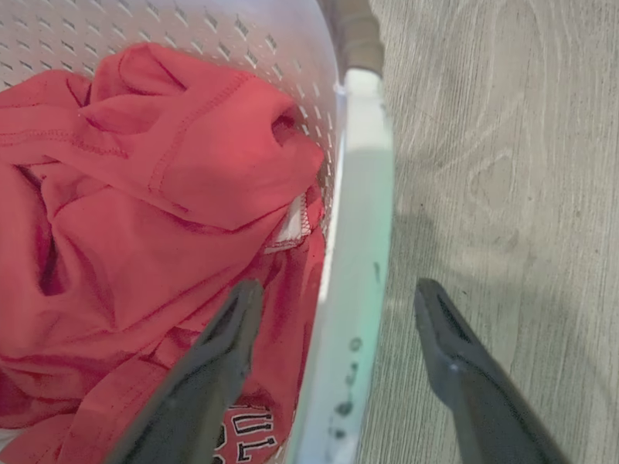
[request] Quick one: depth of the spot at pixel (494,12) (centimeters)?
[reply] 24.8 cm
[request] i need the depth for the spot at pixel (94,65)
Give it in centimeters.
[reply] 19.4 cm
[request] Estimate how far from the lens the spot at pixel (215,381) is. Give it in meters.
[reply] 0.078 m
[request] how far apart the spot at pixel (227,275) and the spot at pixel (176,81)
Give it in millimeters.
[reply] 92 mm
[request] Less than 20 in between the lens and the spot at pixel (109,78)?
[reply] yes
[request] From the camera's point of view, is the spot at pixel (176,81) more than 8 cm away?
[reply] yes
